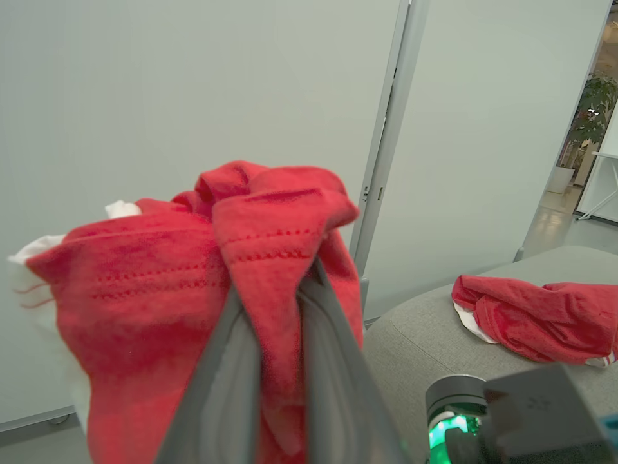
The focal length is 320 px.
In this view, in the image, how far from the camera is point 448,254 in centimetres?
111.6

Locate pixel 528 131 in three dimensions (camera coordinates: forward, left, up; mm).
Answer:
(1095, -724, 334)

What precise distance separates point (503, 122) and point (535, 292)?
71.5 cm

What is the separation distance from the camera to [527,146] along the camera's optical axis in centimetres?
113.0

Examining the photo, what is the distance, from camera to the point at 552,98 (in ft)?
3.627

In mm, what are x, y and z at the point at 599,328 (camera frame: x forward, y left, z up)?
(422, -363, -121)

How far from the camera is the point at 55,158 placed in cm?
39.6

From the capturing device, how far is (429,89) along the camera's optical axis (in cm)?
76.9

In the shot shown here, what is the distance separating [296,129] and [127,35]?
12.58 inches

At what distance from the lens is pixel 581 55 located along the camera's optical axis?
1.110m

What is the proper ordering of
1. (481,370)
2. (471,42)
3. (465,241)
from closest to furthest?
(481,370), (471,42), (465,241)

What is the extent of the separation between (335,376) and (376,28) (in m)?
0.725

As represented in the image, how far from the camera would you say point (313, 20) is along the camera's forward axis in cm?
54.2

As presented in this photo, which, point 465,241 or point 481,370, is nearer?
point 481,370

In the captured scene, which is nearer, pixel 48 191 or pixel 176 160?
pixel 48 191

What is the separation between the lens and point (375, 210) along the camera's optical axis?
0.836 m

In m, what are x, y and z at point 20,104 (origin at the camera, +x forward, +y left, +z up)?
(0.349, 0.367, 0.163)

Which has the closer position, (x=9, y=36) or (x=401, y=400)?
(x=9, y=36)

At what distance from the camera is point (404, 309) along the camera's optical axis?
60.6cm

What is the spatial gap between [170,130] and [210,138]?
0.069 metres

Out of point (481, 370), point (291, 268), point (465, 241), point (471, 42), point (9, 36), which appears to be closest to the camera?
point (291, 268)

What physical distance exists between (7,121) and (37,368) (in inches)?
16.03

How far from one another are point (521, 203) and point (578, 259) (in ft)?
1.165
